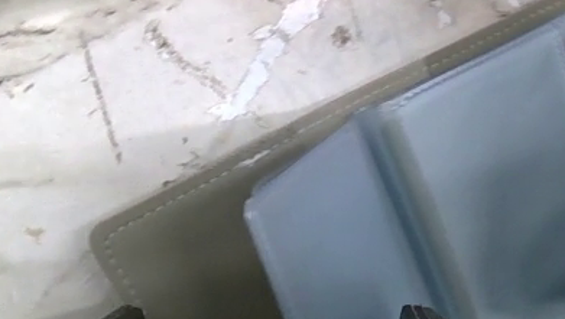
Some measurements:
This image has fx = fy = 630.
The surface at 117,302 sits 16 cm from the camera.
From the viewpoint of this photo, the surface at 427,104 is 17 cm away.
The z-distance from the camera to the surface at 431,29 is 18 cm.
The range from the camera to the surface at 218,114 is 17 cm.
